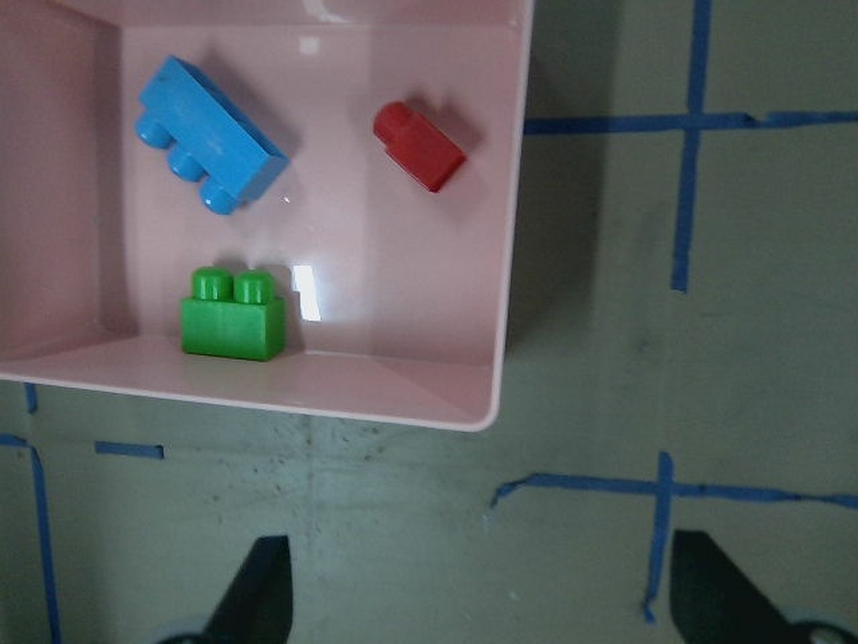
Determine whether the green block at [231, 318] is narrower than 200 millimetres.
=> Yes.
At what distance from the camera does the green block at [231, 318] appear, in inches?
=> Around 16.4 inches.
